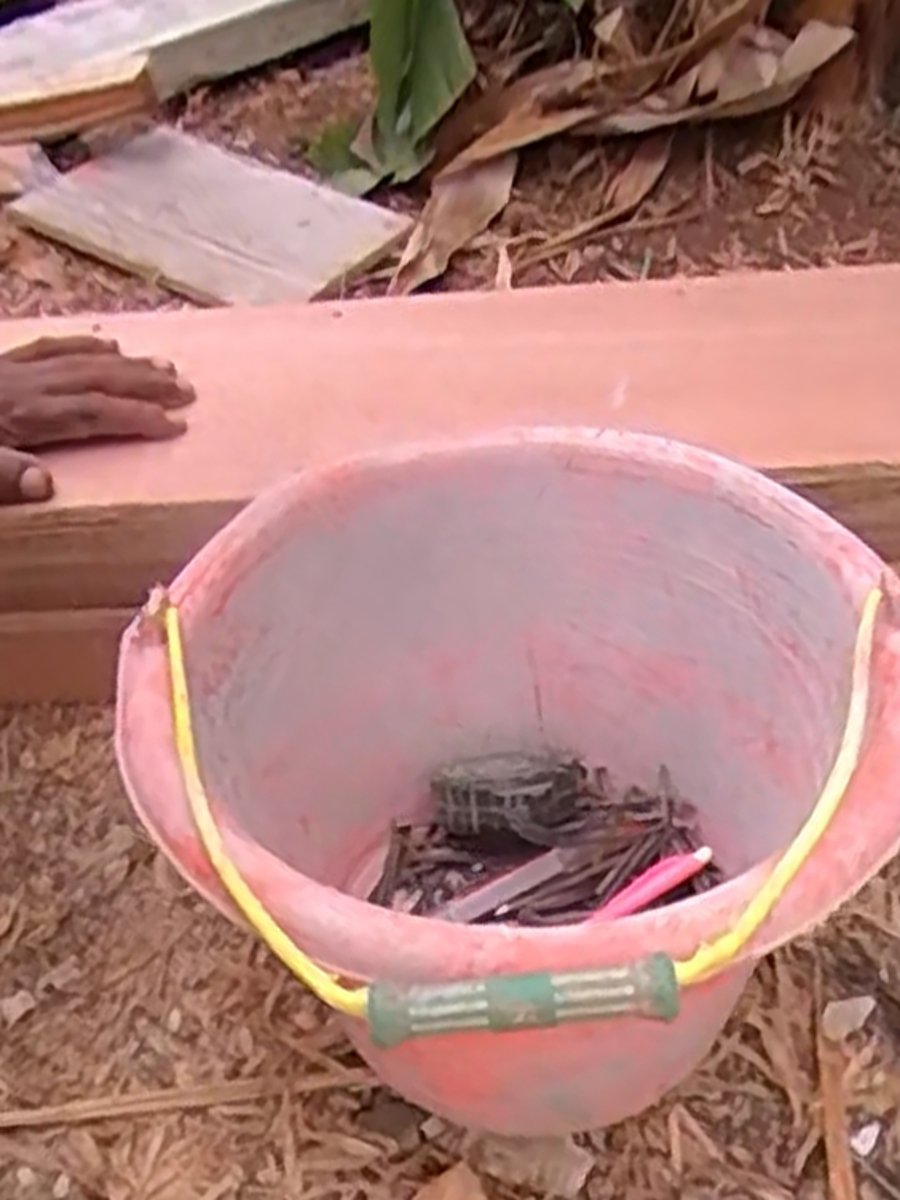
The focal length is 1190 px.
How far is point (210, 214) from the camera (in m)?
1.037
